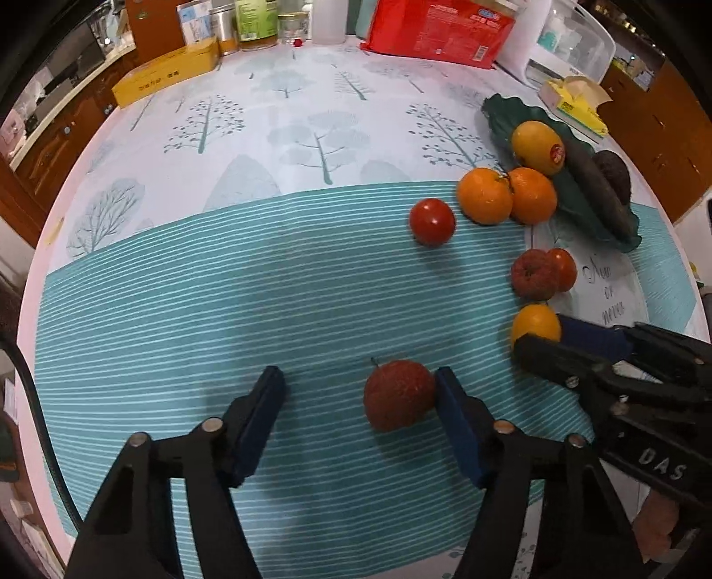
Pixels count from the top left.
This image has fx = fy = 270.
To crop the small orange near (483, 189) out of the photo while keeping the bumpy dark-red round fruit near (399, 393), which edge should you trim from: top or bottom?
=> top
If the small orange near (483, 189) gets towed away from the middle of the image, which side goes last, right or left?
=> left
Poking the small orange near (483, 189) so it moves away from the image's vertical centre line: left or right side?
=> left
